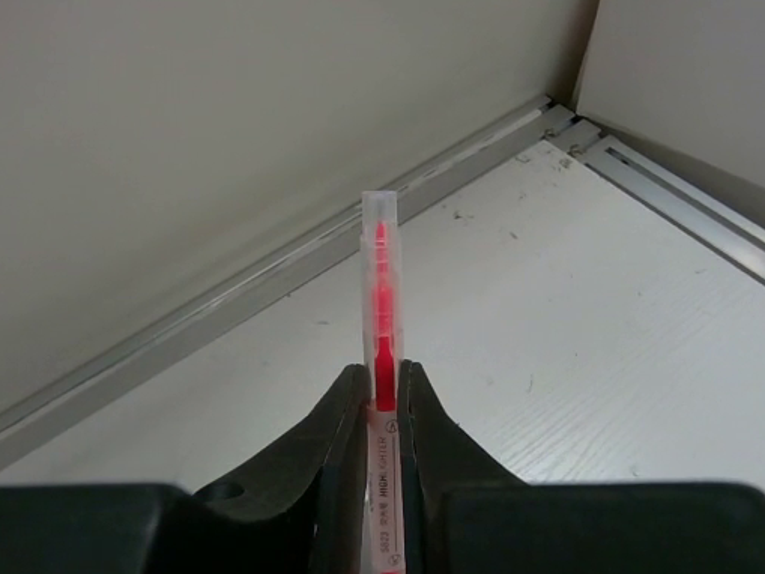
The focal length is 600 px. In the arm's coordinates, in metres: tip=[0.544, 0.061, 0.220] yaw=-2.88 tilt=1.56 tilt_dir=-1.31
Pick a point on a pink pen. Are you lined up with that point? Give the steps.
Pink pen: at (382, 217)
Going straight down, the gripper lands at: (386, 377)
Error right in the image: about 0.001 m
Error up in the image: about 0.029 m
Image right, in the arm's axes = (cos(yaw), sin(yaw)) = (cos(-2.88), sin(-2.88)) = (-0.966, -0.259)
Image up, in the arm's axes = (-sin(yaw), cos(yaw)) = (0.259, -0.966)
Move = error right * image right + error up * image up = 0.001 * (-0.966, -0.259) + 0.029 * (0.259, -0.966) = (0.007, -0.028) m
Target = tip + move = (0.544, 0.061) + (0.007, -0.028) = (0.551, 0.033) m
Distance to move = sqrt(0.007^2 + (-0.028)^2) = 0.029 m
Lined up (within 0.02 m)? 0.029 >= 0.02, so no
